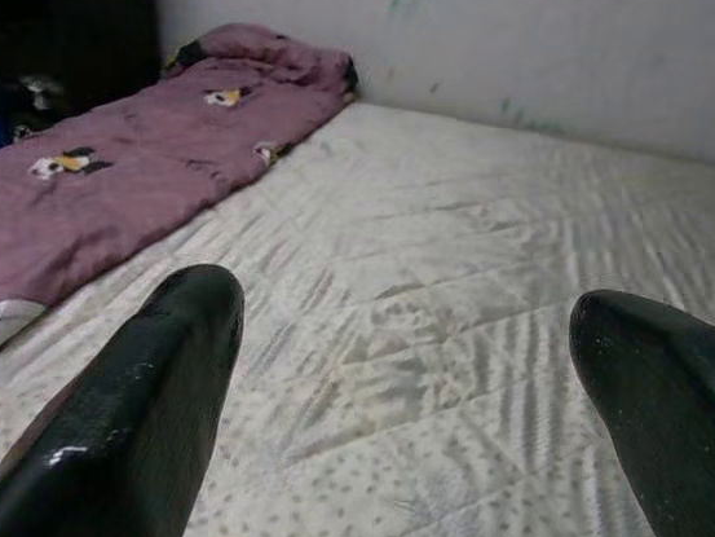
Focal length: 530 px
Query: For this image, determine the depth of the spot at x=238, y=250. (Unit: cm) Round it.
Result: 75 cm
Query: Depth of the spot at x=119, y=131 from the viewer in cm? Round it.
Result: 102 cm
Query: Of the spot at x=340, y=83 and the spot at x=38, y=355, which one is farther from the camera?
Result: The spot at x=340, y=83
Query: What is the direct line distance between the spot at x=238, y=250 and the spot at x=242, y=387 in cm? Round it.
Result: 27 cm
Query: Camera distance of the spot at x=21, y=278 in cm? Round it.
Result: 60 cm
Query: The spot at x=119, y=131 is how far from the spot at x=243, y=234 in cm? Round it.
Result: 43 cm
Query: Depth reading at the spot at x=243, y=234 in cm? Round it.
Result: 79 cm
